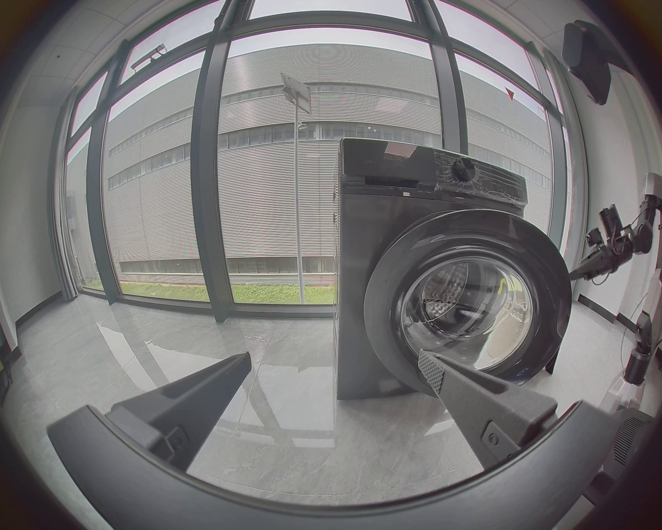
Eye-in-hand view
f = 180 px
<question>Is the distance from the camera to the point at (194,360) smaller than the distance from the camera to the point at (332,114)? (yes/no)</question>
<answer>Yes</answer>
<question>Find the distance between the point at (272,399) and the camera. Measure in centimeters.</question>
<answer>58.2 centimetres</answer>
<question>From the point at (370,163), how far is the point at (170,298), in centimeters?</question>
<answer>172.9 centimetres</answer>
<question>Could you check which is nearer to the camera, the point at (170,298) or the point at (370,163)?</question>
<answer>The point at (370,163)</answer>
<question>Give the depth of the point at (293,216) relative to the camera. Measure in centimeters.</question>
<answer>101.9 centimetres</answer>
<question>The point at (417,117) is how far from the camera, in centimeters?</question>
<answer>82.8 centimetres</answer>
